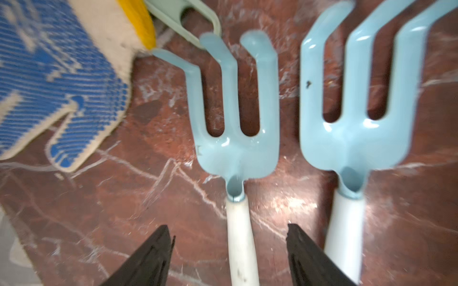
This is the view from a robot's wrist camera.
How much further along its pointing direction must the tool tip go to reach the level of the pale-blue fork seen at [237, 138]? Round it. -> 4 cm
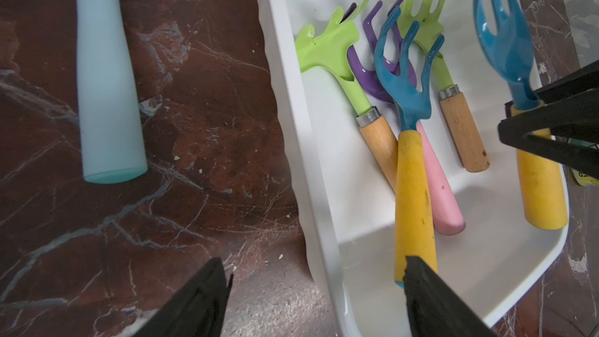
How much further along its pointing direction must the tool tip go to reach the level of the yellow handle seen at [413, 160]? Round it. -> 8 cm
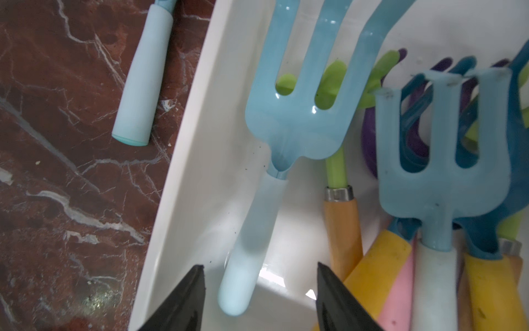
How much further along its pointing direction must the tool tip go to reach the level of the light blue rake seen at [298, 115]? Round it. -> 6 cm
